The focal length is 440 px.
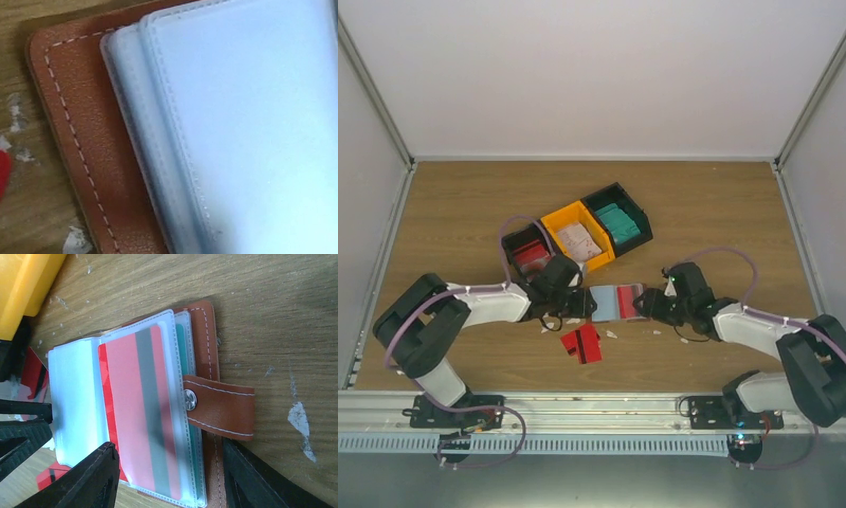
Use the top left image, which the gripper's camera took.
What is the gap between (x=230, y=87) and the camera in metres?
0.098

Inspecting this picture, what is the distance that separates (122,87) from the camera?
0.089m

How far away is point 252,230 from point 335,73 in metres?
0.048

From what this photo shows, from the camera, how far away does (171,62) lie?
9.1 cm

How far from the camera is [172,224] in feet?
0.305

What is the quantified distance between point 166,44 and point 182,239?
0.042 m

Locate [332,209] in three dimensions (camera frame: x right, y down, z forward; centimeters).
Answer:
(4.4, 2.2, 11.5)

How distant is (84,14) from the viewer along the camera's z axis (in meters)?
0.094

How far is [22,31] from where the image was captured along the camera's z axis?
88 millimetres

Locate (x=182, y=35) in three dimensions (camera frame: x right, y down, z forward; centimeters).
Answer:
(0.3, -1.9, 9.2)

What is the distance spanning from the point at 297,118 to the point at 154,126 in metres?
0.040

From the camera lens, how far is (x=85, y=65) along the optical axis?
0.301 feet

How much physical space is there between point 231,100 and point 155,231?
34 millimetres

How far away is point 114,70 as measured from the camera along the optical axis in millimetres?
88

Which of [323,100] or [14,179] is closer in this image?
[14,179]

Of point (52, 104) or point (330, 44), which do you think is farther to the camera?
point (330, 44)

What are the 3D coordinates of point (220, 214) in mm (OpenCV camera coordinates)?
(11, 20, 97)

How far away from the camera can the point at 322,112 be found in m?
0.113

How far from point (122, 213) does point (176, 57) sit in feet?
0.117

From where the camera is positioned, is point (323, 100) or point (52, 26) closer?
point (52, 26)

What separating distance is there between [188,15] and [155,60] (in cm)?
1.3
